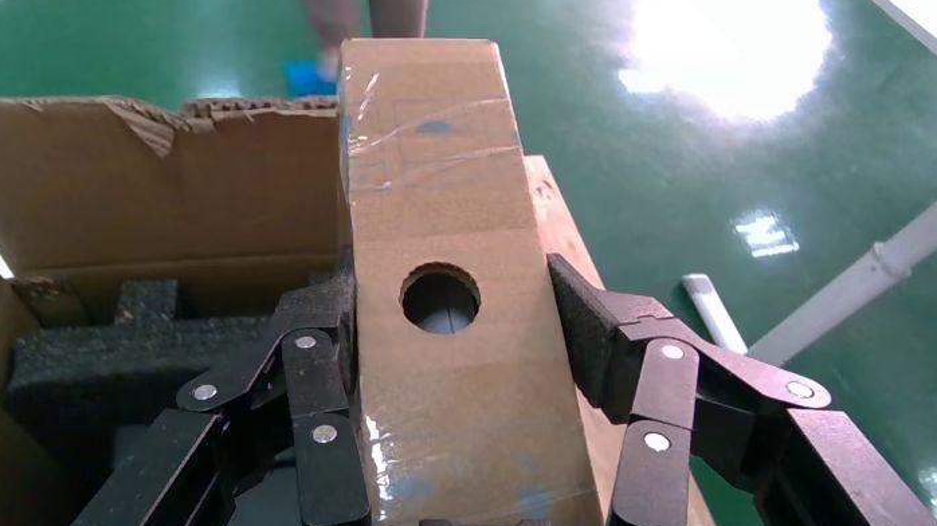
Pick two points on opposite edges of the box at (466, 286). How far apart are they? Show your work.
Real size ≈ 4.7 cm
Edges: (358, 294), (550, 281)
Size in pixels = sqrt((550 - 358)^2 + (294 - 281)^2) = 192 px
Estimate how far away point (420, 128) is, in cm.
16.4
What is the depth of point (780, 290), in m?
1.935
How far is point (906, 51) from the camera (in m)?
2.945
